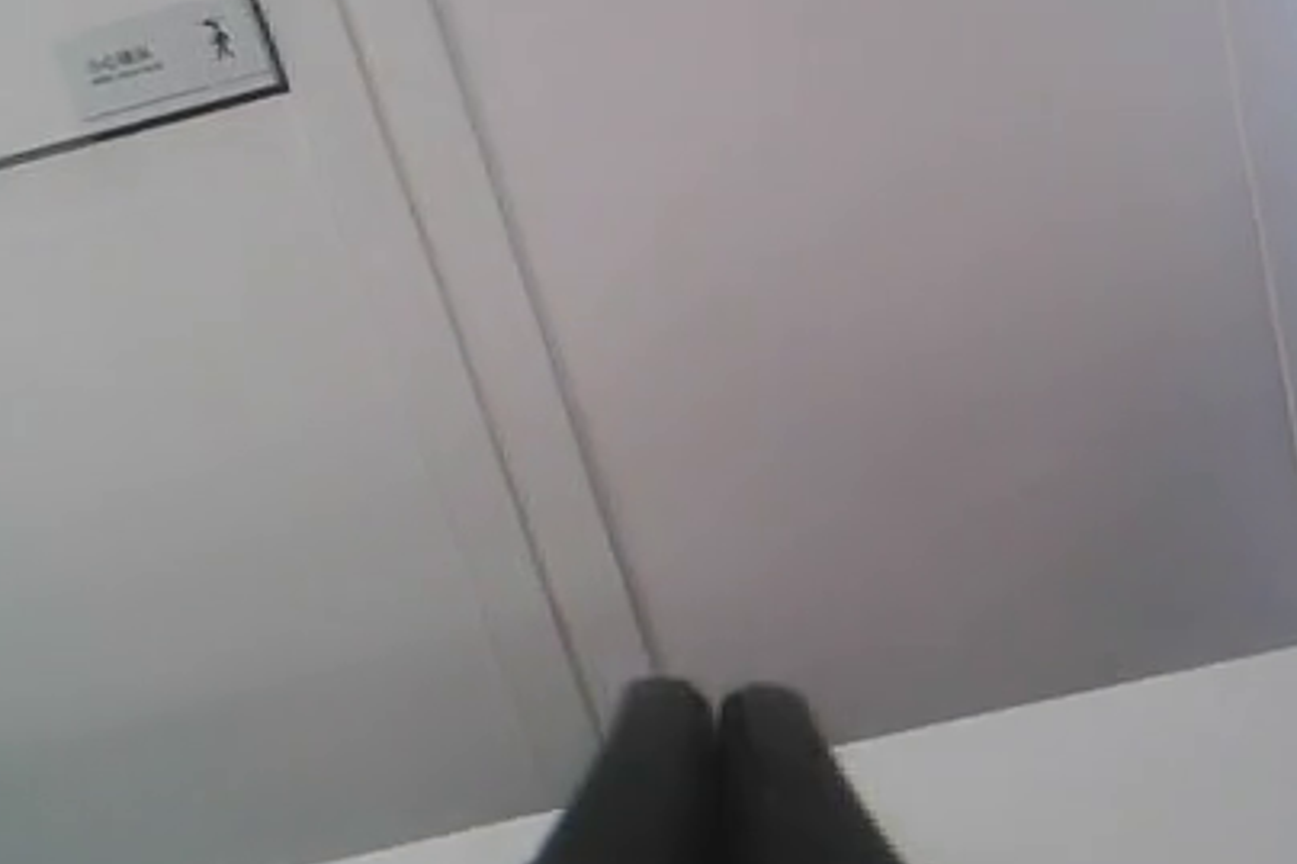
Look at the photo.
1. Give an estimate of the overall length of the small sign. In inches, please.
6.0
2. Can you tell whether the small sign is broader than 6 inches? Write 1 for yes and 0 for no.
0
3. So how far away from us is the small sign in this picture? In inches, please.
47.1
